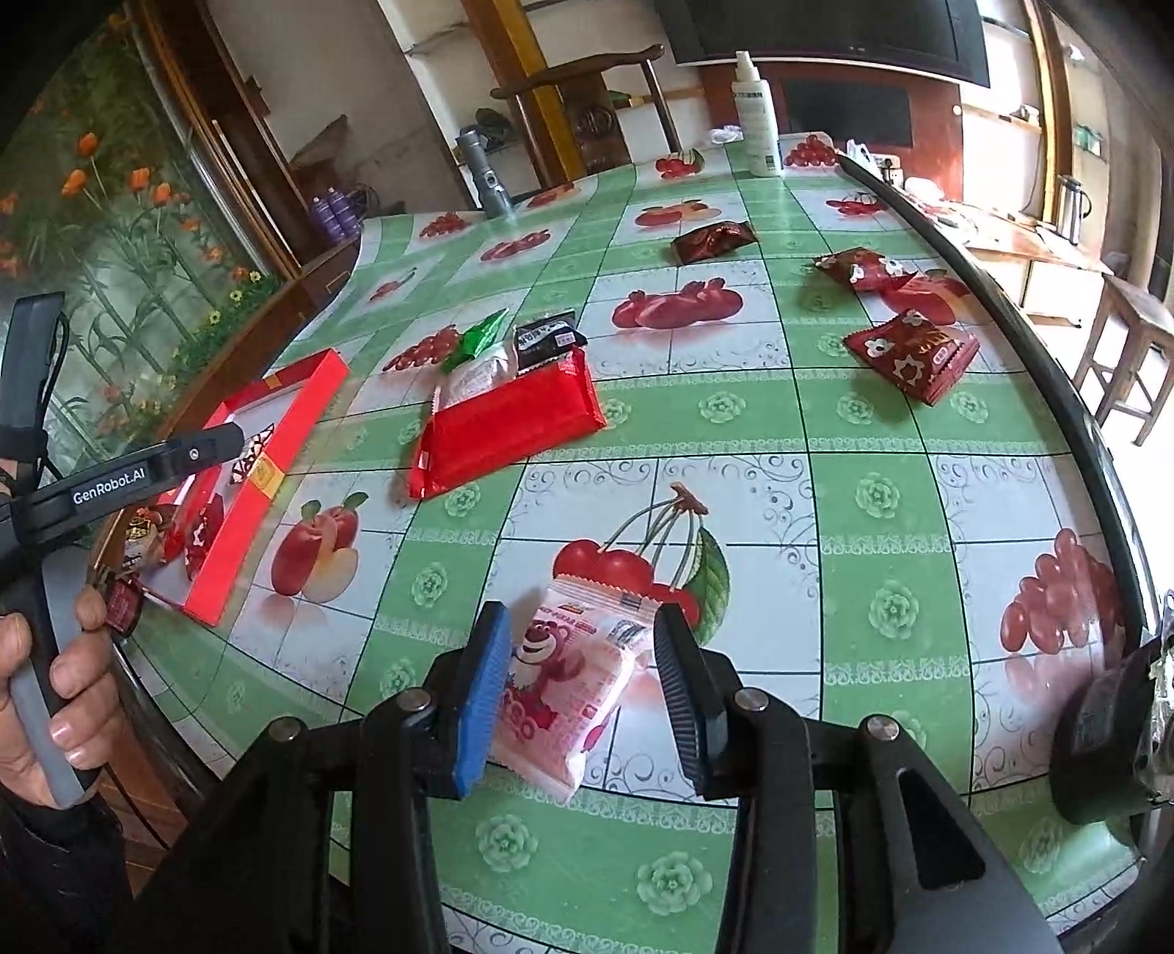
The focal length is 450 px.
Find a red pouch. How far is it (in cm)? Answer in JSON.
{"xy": [544, 409], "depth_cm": 22.8}
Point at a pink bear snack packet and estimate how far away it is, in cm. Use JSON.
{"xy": [572, 664], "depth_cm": 13.5}
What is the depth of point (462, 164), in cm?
120.3
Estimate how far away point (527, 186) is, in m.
1.34
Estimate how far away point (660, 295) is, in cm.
29.2
